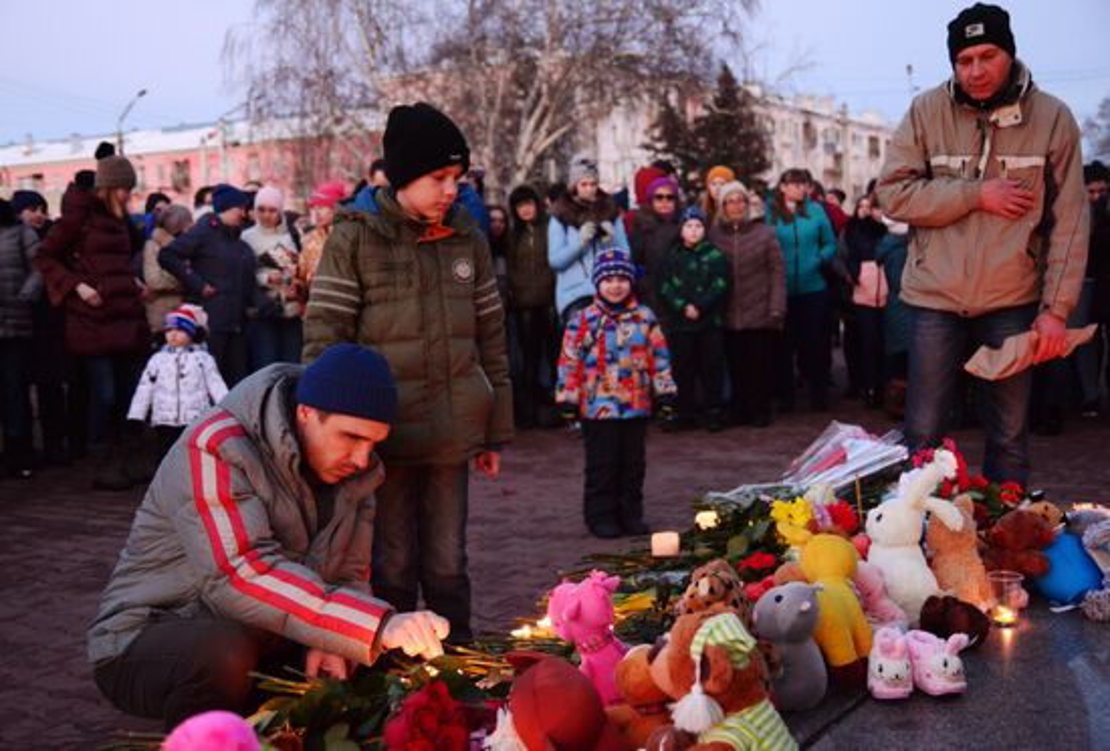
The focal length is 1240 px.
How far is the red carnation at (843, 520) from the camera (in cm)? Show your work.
Opposite edges: (837, 500), (851, 536)
Real span ≈ 13.5 cm
Apparent span = √((851 - 837)² + (536 - 500)²) = 39 px
Depth = focal length · real span / apparent span = 1240 · 13.5 / 39 = 429.2 cm
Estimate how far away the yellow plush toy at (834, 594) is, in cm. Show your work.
Opposite edges: (820, 533), (853, 663)
Real span ≈ 37.0 cm
Apparent span = √((853 - 820)² + (663 - 533)²) = 134 px
Depth = focal length · real span / apparent span = 1240 · 37.0 / 134 = 342.4 cm
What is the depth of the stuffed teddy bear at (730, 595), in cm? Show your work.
Opposite edges: (685, 587), (780, 666)
Real span ≈ 30.9 cm
Apparent span = √((780 - 685)² + (666 - 587)²) = 124 px
Depth = focal length · real span / apparent span = 1240 · 30.9 / 124 = 309.0 cm
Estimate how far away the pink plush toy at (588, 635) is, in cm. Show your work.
Opposite edges: (592, 571), (605, 705)
Real span ≈ 35.9 cm
Apparent span = √((605 - 592)² + (705 - 571)²) = 135 px
Depth = focal length · real span / apparent span = 1240 · 35.9 / 135 = 329.7 cm
